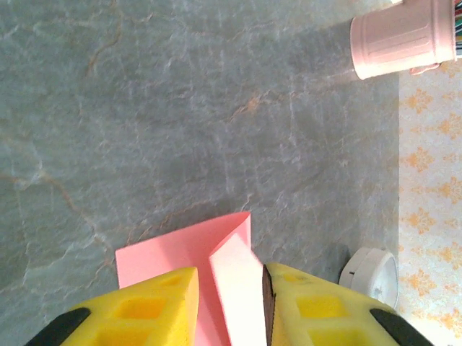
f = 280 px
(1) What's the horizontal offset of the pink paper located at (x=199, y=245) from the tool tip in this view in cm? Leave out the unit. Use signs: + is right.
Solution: -2.0
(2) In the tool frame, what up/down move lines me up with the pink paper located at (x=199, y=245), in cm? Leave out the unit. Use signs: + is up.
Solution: -4.7
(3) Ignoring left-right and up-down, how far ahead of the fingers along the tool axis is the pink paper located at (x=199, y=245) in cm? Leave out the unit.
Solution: 7.3
